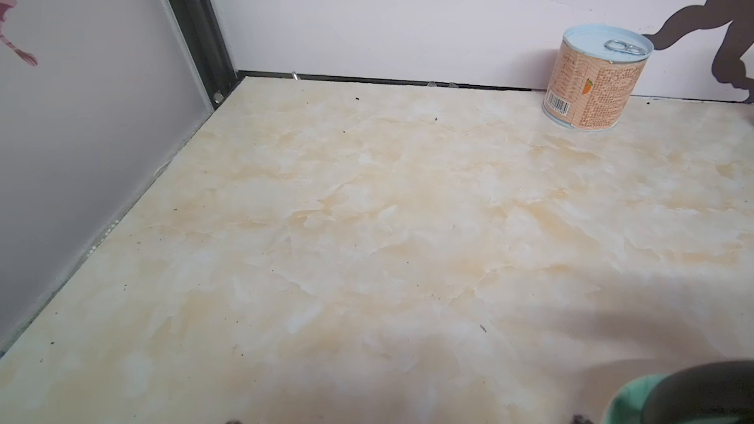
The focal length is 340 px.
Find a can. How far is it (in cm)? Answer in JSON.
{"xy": [602, 54], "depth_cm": 28.3}
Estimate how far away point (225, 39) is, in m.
0.405
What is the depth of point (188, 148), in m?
0.301
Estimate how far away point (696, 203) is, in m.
0.259
